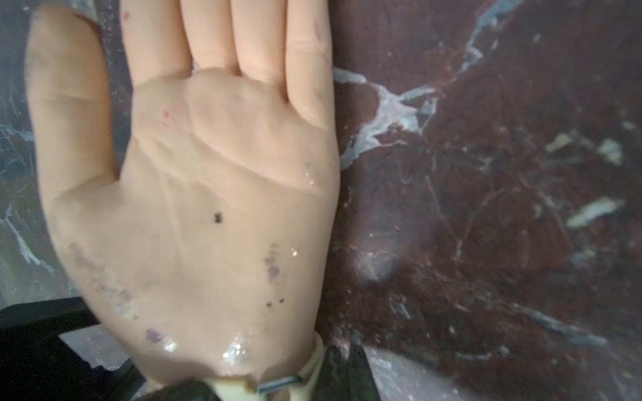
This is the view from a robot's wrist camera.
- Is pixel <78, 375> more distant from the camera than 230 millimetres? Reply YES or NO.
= NO
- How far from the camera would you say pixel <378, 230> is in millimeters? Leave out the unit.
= 95
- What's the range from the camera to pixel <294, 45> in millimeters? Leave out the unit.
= 82
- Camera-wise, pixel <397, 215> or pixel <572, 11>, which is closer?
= pixel <572, 11>
